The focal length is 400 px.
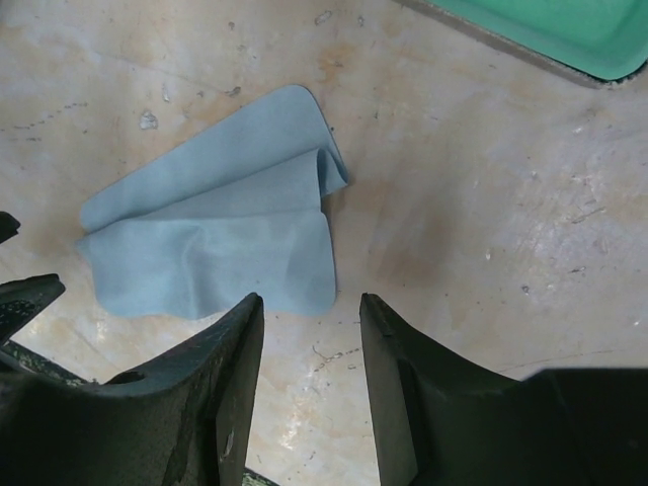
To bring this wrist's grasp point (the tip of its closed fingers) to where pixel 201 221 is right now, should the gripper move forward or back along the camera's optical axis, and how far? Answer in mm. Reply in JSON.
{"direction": "forward", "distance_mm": 24}

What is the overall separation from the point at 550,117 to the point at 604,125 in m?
0.015

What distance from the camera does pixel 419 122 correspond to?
5.30 inches

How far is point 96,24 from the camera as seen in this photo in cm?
16.0

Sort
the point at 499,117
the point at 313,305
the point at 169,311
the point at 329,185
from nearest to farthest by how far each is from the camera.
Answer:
1. the point at 499,117
2. the point at 329,185
3. the point at 313,305
4. the point at 169,311

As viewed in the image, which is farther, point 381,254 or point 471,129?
point 381,254

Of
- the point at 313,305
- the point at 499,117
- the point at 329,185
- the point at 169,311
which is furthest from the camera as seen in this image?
the point at 169,311

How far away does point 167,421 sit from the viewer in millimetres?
52

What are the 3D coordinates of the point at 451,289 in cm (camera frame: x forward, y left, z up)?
(15.0, -4.8, -1.6)

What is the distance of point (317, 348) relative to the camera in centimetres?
17.7

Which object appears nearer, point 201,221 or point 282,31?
point 282,31

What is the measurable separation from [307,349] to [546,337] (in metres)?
0.097

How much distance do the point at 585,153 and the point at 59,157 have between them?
21.9 centimetres

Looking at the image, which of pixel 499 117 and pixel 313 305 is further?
pixel 313 305

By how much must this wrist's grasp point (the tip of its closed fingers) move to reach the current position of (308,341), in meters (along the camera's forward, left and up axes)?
(0.028, 0.003, -0.022)

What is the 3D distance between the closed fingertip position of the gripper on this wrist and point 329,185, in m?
0.043

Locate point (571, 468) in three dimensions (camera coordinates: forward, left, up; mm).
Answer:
(33, -21, -19)

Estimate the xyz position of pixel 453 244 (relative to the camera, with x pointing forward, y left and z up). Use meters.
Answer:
(0.144, -0.047, 0.001)

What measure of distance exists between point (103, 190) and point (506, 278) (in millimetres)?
179

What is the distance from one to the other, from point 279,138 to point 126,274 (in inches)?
4.24

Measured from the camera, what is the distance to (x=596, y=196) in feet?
0.412

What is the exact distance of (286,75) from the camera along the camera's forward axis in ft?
0.470

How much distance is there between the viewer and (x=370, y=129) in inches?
5.52

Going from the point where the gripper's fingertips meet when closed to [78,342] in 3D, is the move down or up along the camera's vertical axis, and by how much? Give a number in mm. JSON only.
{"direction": "down", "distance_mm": 36}

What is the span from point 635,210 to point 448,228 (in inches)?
2.24

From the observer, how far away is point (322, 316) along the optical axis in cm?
17.1

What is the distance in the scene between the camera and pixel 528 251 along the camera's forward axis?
13.7cm
